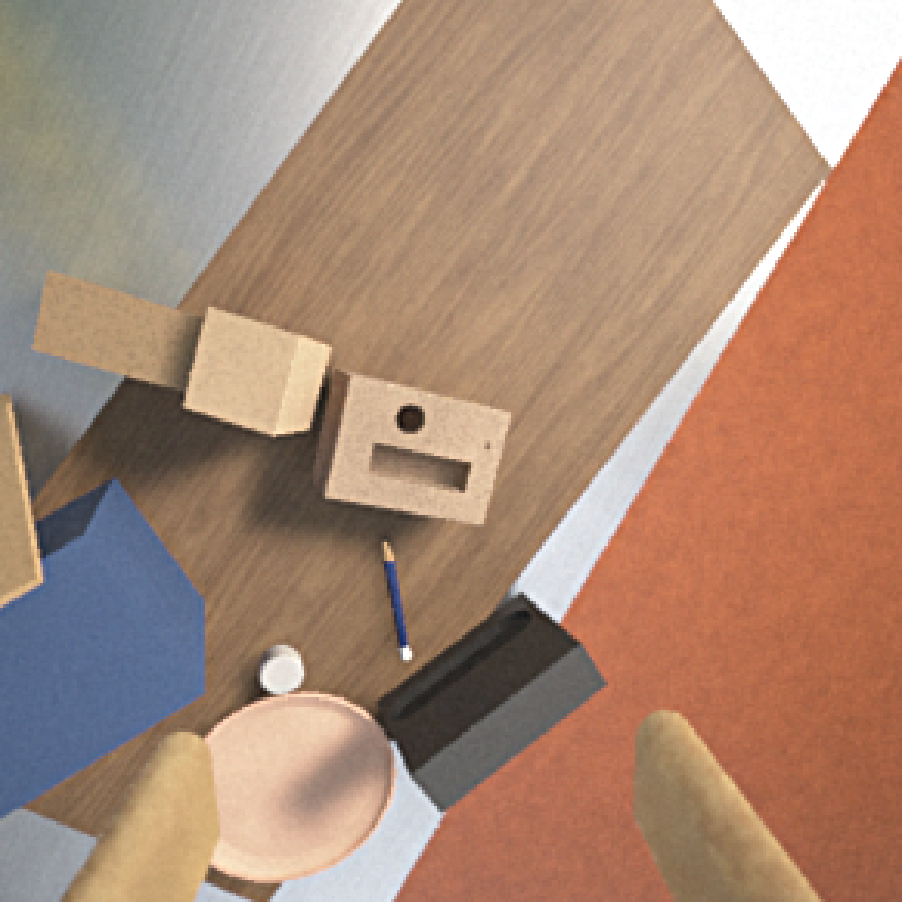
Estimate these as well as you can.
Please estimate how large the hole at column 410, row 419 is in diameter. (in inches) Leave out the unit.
0.7

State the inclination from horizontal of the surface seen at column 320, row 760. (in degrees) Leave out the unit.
0

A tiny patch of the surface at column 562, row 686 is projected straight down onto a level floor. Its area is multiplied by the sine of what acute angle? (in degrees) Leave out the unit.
90

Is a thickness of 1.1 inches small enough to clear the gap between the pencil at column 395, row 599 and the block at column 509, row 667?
no

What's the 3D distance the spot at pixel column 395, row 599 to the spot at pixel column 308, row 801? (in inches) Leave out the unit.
6.7

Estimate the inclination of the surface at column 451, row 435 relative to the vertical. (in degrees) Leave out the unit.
90

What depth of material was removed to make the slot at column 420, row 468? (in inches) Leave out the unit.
0.8

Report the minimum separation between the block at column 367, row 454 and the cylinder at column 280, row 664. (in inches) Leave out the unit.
4.7

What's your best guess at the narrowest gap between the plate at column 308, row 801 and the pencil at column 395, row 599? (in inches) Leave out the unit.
1.8

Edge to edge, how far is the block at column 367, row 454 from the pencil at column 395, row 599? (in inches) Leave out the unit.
1.2

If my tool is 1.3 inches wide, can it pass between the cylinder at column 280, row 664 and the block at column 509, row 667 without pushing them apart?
yes

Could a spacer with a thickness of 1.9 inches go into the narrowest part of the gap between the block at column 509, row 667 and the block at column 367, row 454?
yes

